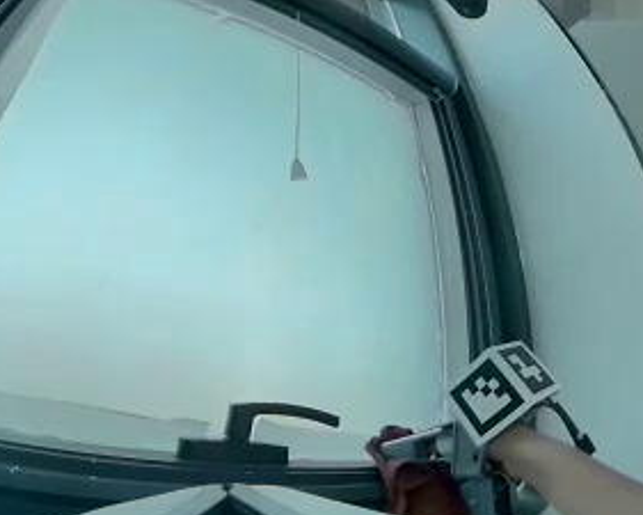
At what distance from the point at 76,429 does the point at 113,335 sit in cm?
10.2

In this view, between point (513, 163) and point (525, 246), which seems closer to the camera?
point (525, 246)

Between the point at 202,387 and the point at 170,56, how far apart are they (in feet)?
1.61

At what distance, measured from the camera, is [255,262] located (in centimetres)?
42.6

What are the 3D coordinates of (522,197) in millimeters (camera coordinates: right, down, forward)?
(387, -120, 668)

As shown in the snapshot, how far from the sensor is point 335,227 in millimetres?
530

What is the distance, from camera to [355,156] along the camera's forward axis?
2.050ft

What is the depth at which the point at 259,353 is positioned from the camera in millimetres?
384

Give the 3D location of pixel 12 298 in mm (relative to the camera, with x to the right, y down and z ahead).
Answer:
(-295, 29, 247)

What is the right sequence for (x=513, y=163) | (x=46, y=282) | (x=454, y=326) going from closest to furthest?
(x=46, y=282)
(x=454, y=326)
(x=513, y=163)

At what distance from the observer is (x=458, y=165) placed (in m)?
0.70

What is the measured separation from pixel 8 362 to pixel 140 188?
24.6 centimetres

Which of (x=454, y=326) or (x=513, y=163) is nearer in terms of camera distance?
(x=454, y=326)

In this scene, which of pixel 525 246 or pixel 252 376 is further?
pixel 525 246

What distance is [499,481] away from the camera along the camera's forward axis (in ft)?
0.92

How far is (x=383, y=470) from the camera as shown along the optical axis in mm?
359

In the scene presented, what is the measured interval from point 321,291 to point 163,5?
563mm

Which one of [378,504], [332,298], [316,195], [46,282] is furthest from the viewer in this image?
[316,195]

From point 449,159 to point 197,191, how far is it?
0.52 meters

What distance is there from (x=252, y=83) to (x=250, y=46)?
102 mm

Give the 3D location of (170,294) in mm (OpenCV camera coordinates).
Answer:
(-161, 37, 347)

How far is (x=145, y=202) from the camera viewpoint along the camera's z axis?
1.211 feet

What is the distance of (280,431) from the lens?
0.36 meters
